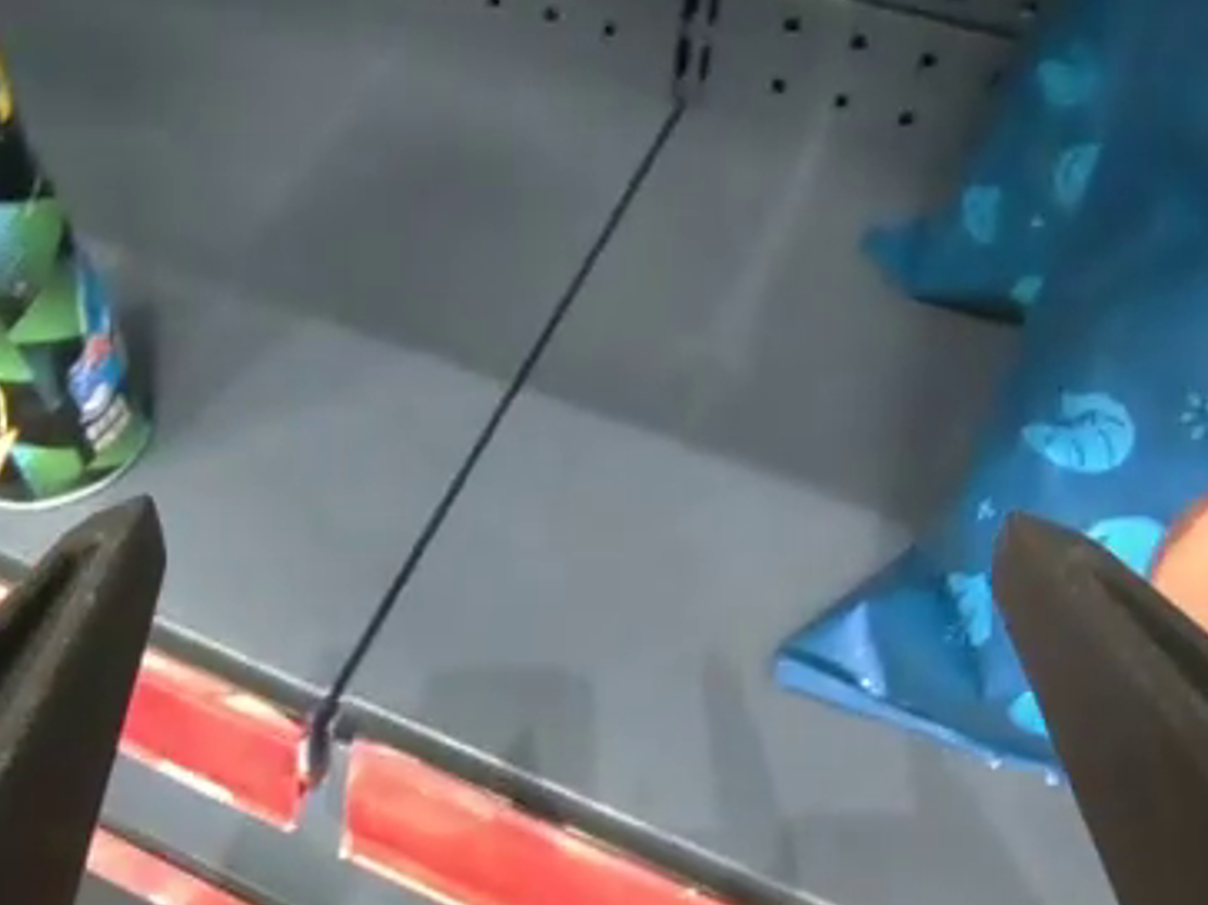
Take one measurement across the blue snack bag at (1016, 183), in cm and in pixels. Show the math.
True size: about 9.6 cm
Opposite edges: (926, 298), (1132, 37)
Size in the image = sqrt((1132 - 926)^2 + (298 - 37)^2) = 333 px
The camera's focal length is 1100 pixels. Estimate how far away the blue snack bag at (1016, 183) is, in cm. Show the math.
Distance = focal length * true size / size in the image = 1100 * 9.6 / 333 = 31.7 cm
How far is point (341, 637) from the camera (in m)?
0.30
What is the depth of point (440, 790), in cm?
28.7
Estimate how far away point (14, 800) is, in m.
0.08
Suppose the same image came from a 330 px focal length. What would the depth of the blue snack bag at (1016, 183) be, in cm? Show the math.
Distance = focal length * true size / size in the image = 330 * 9.6 / 333 = 9.5 cm
